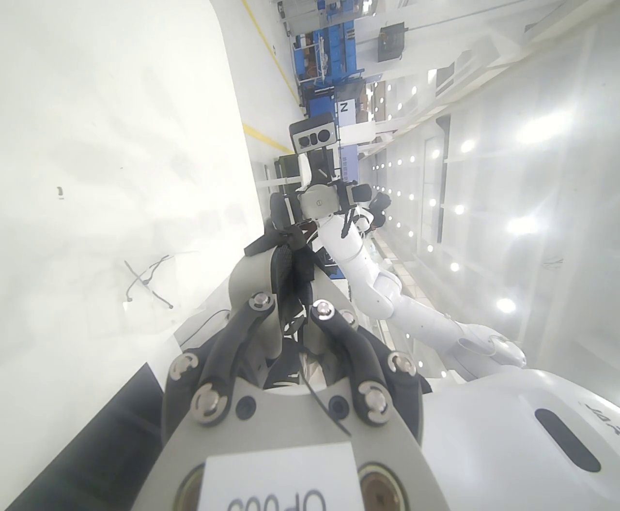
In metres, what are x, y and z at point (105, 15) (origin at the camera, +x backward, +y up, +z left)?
(-0.258, 0.285, 0.230)

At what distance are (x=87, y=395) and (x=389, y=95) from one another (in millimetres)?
7763

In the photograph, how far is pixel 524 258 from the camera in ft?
12.992

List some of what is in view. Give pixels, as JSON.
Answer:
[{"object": "thin black zip tie", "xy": [323, 406]}]

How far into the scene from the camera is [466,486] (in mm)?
276

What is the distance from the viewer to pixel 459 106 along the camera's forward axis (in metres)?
5.042

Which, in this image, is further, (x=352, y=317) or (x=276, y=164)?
(x=276, y=164)

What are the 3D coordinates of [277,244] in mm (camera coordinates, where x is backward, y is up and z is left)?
(-125, 6, 12)

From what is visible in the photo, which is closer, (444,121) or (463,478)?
(463,478)

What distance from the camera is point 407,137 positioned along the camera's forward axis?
6204 millimetres

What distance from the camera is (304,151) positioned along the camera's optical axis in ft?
1.074

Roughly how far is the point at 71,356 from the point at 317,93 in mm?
6611

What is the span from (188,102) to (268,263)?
44.0 cm

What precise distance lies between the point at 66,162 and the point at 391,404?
32.1cm

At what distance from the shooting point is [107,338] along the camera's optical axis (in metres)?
0.233

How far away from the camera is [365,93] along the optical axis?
226.67 inches

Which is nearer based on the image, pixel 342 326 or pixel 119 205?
pixel 342 326

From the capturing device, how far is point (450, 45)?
4.416m
